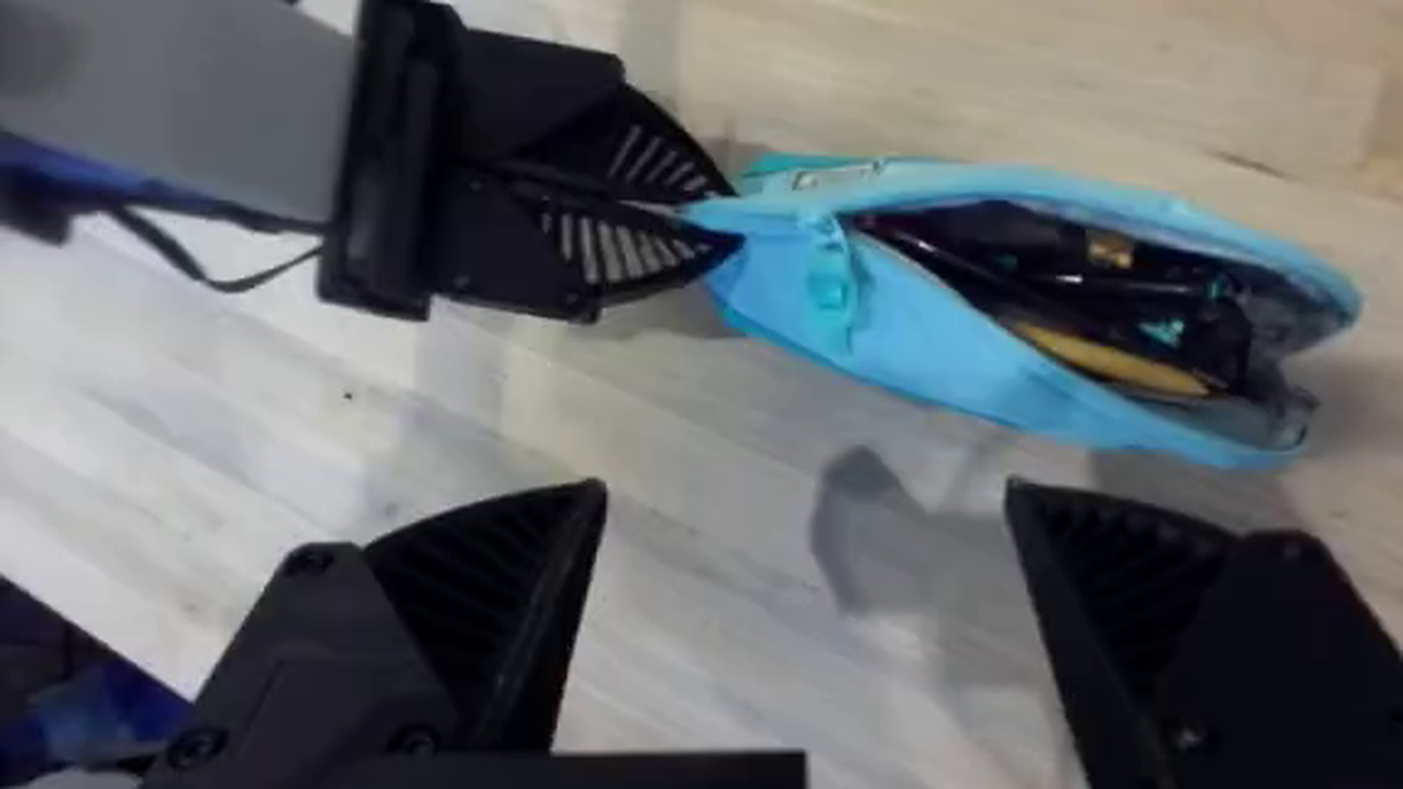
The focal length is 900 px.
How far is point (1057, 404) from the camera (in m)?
0.28
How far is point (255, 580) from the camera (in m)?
0.50
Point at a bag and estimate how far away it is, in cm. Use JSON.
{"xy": [817, 289], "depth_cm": 29.7}
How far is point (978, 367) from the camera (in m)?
0.29
